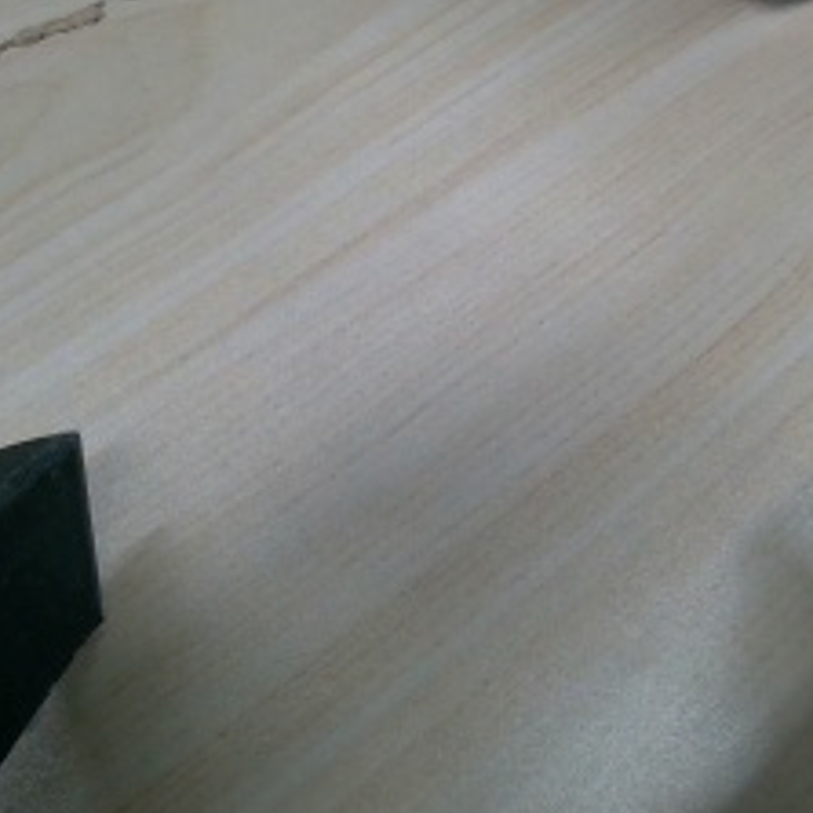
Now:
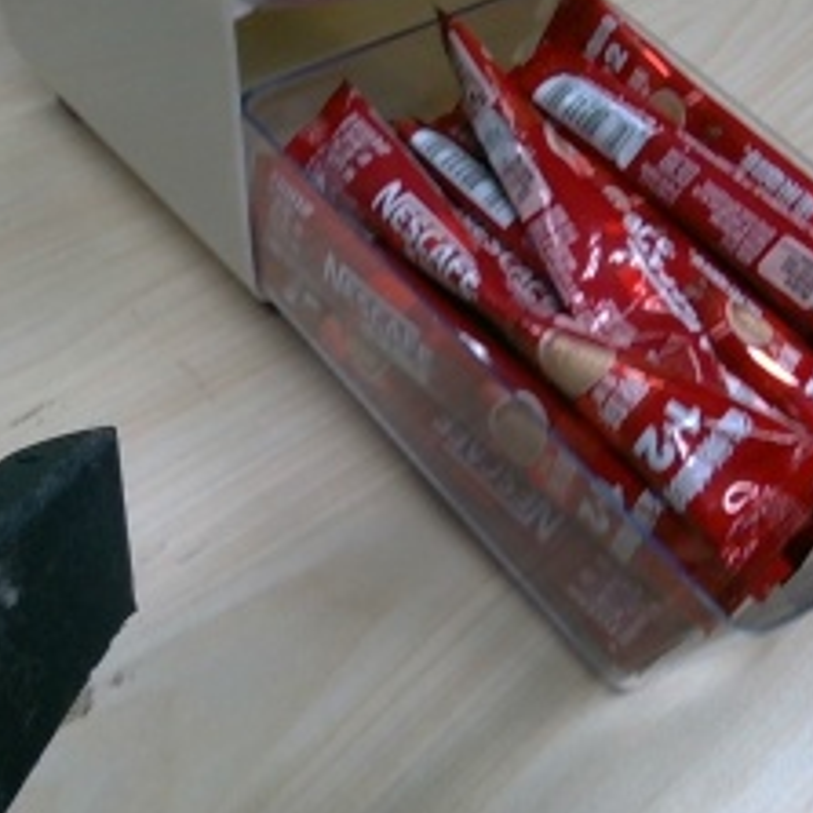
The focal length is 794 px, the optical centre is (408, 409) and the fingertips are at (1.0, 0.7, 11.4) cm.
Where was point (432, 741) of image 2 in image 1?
[532, 46]
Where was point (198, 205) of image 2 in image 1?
out of view
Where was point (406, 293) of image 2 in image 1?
out of view
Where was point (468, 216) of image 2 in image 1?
out of view
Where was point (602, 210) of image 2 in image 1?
out of view
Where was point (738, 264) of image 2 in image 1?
out of view
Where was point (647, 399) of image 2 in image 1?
out of view
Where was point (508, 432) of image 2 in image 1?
out of view
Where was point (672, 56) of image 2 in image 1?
out of view
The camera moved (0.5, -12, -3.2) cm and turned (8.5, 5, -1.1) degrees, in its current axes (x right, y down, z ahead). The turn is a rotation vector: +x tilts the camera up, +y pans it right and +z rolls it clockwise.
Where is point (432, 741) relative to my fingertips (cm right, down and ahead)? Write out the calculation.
Same point in image 1: (532, 46)
Lens distortion: small
Without the rotation = (532, 46) rotated by (-8.5, -5, 1.1) degrees = (462, 185)
Shift in y = 185 - 741 = -556 px
Pixels from centre = 185 - 409 = -224 px
Depth = (focal length × move down - pixels from centre × move ahead) / shift = (794 × (-12) - (-224) × (-3.2)) / (-556) = (-9528 - 716.8) / (-556) = -10244.8 / (-556) = 18.4 cm
Right of the camera = (x - centre x) × depth / focal length = (432 - 408) × 18.4 / 794 = 0.6 cm
Down from the camera = (y - centre y) × depth / focal length = (741 - 409) × 18.4 / 794 = 7.7 cm
Offset = (right, down, depth) - fingertips = (0.6, 7.7, 18.4) - (1.0, 0.7, 11.4) = (-0.4, 7.0, 7.0) cm
Between the fingers? no
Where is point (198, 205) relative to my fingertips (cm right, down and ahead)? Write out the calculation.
Same point in image 1: out of view, so can't triangulate
Depth ≈ 22.8 cm
Right of the camera = (x - centre x) × depth / focal length = (198 - 408) × 22.8 / 794 = -6.0 cm
Down from the camera = (y - centre y) × depth / focal length = (205 - 409) × 22.8 / 794 = -5.9 cm
Offset = (right, down, depth) - fingertips = (-6.0, -5.9, 22.8) - (1.0, 0.7, 11.4) = (-7.0, -6.6, 11.4) cm
Between the fingers? no
